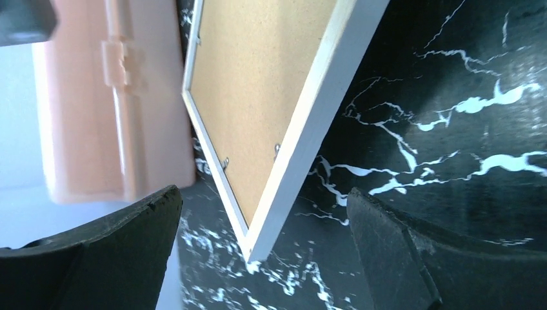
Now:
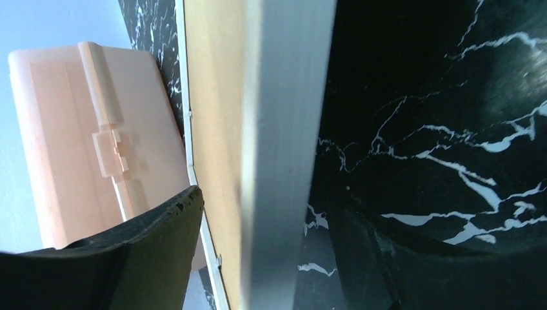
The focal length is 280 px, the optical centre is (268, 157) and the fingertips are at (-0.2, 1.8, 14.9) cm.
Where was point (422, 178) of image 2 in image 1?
[373, 141]
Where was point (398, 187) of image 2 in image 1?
[355, 145]
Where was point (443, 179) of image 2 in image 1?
[387, 144]
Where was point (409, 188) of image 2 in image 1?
[362, 147]
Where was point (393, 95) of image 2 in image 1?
[372, 73]
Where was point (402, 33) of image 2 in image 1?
[391, 26]
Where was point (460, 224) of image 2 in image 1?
[388, 178]
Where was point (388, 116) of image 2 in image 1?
[363, 89]
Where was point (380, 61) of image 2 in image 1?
[370, 44]
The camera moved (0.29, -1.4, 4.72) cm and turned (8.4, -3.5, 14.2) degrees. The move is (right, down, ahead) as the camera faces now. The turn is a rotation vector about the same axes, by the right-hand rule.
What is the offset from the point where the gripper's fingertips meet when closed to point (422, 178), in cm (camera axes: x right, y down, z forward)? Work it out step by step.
In image 1: (373, 141)
Lens distortion: small
Without the rotation = (373, 141) rotated by (-8.4, 3.5, -14.2) degrees = (390, 154)
Parallax in x = 390 - 422 = -32 px
Pixels from centre = 390 - 268 = 122 px
Depth = (focal length × move right - pixels from centre × move ahead) / parallax = (280 × 0.29 - 122 × 4.72) / (-32) = (81.2 - 575.84) / (-32) = -494.64 / (-32) = 15.5 cm
Right of the camera = (x - centre x) × depth / focal length = (422 - 268) × 15.5 / 280 = 8.5 cm
Down from the camera = (y - centre y) × depth / focal length = (178 - 157) × 15.5 / 280 = 1.2 cm
From the fingertips = (right, down, depth) - fingertips = (8.5, 1.2, 15.5) - (-0.2, 1.8, 14.9) = (8.7, -0.6, 0.6) cm
Would the fingertips close on that exact spot? no
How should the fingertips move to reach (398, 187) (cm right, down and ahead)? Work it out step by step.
In image 1: (355, 145)
Lens distortion: small
Without the rotation = (355, 145) rotated by (-8.4, 3.5, -14.2) degrees = (373, 162)
Parallax in x = 373 - 398 = -25 px
Pixels from centre = 373 - 268 = 105 px
Depth = (focal length × move right - pixels from centre × move ahead) / parallax = (280 × 0.29 - 105 × 4.72) / (-25) = (81.2 - 495.6) / (-25) = -414.4 / (-25) = 16.6 cm
Right of the camera = (x - centre x) × depth / focal length = (398 - 268) × 16.6 / 280 = 7.7 cm
Down from the camera = (y - centre y) × depth / focal length = (187 - 157) × 16.6 / 280 = 1.8 cm
From the fingertips = (right, down, depth) - fingertips = (7.7, 1.8, 16.6) - (-0.2, 1.8, 14.9) = (7.9, 0.0, 1.7) cm
Would the fingertips close on that exact spot? no
